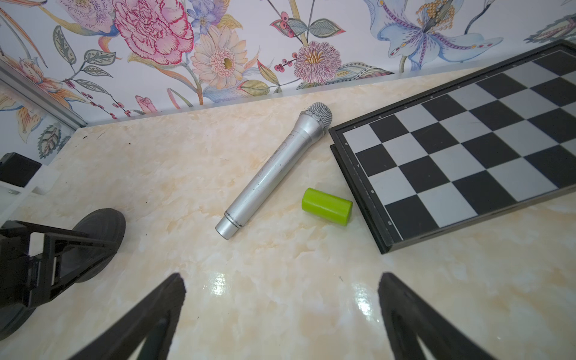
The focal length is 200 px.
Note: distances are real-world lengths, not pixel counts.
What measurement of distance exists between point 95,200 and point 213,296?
0.337 meters

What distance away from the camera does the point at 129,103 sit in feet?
1.760

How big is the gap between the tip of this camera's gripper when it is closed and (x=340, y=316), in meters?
0.159

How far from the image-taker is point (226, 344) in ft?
0.733

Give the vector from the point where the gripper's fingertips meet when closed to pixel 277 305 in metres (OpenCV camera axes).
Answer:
(-0.005, 0.091, 0.135)

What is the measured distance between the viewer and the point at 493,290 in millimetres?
191

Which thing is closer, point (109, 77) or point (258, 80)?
point (258, 80)

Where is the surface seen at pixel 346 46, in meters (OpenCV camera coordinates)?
(0.118, -0.213, 0.365)

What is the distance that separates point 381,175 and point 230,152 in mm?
256

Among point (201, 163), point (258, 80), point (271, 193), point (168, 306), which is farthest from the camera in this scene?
point (258, 80)

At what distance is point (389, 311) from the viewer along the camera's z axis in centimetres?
8.8

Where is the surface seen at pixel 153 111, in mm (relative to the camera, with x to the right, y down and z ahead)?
(-348, -155, 550)

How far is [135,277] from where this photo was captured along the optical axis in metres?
0.293

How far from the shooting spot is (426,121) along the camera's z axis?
260mm

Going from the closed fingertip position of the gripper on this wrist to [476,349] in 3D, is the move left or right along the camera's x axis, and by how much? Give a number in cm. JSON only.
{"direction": "right", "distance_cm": 5.4}

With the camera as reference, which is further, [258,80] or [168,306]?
[258,80]

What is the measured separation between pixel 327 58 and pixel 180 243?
1.295 feet

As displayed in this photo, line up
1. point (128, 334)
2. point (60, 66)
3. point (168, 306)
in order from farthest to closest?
point (60, 66) > point (168, 306) > point (128, 334)

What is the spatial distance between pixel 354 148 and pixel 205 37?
0.334 meters

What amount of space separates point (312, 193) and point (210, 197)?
0.173 meters

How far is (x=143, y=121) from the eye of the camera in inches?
19.95

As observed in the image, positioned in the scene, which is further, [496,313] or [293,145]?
[293,145]

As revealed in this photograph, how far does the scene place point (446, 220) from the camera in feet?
0.646

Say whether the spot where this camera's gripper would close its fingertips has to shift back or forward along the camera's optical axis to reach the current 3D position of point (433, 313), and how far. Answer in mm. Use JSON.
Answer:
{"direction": "back", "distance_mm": 27}

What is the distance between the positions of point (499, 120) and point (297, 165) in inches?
9.82

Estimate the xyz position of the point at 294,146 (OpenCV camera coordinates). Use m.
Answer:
(0.019, -0.037, 0.297)

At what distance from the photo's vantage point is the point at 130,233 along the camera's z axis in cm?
33.7
